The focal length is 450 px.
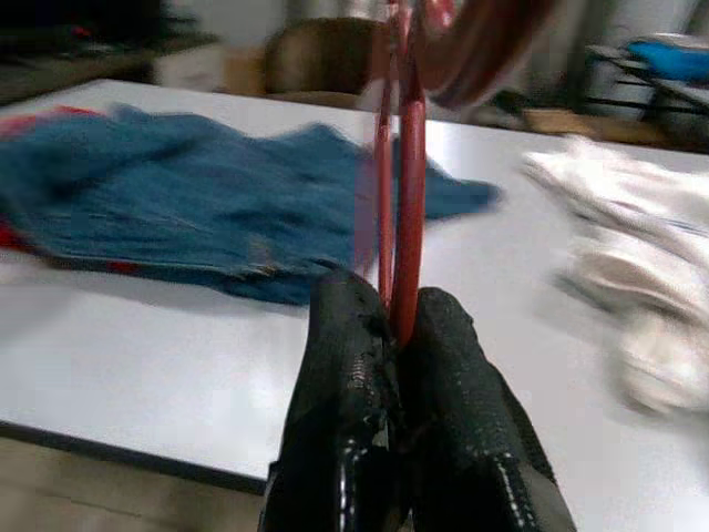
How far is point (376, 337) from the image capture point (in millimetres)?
69

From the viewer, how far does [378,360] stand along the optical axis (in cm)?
6.5

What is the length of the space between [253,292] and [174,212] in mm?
85

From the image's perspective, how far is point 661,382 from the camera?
0.264m

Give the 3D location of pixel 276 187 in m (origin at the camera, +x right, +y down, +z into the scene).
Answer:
(-0.077, -0.074, 0.442)

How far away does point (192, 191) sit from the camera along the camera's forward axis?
365 mm

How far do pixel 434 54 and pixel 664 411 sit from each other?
11.38 inches

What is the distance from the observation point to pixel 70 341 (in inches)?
10.64

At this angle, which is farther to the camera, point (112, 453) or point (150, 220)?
point (150, 220)

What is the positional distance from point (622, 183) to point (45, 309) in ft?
1.900

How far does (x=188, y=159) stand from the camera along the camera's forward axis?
40.6 centimetres

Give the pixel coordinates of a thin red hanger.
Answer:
[407,188]

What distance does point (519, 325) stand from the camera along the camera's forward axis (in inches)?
12.88

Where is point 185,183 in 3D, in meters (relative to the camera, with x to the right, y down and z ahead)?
(-0.140, -0.066, 0.372)

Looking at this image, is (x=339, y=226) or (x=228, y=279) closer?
(x=228, y=279)

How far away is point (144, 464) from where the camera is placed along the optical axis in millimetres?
226

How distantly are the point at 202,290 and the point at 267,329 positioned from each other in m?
0.063
